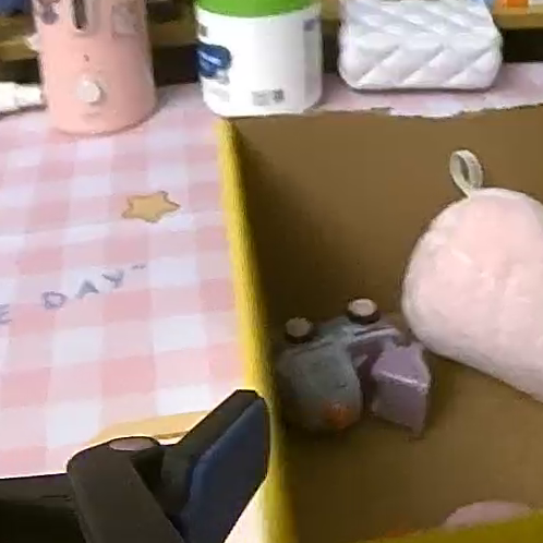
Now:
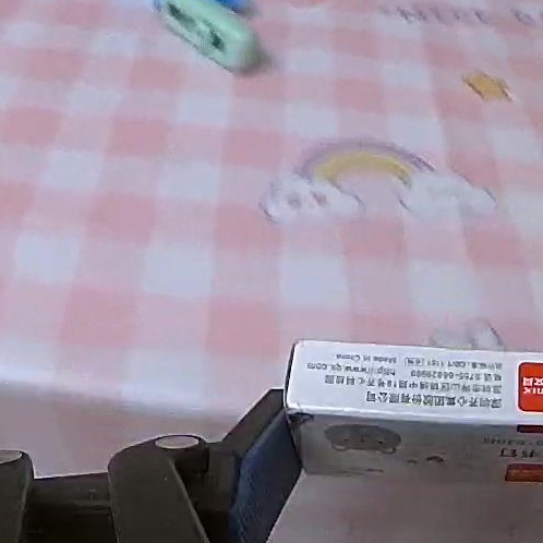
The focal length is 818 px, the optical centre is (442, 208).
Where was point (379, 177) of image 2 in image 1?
out of view
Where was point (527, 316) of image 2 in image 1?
out of view
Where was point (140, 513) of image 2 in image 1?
on the gripper
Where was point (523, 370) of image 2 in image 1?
out of view
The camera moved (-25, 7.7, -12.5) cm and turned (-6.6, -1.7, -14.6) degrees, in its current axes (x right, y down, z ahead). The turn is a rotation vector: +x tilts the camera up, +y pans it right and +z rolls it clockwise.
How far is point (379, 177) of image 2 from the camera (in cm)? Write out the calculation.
Same point in image 1: out of view, so can't triangulate
Depth: about 37.1 cm
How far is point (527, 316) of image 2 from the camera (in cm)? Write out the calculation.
Same point in image 1: out of view, so can't triangulate
Depth: about 32.8 cm
